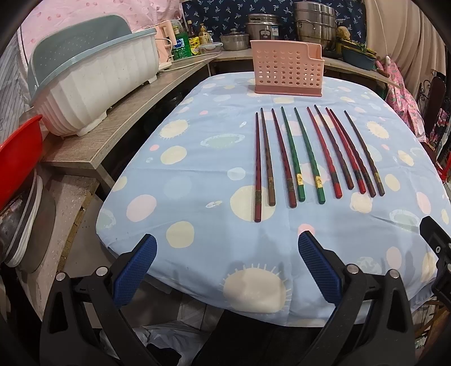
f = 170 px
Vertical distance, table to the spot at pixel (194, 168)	0 millimeters.
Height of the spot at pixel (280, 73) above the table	58 millimeters.
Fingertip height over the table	53 millimeters.
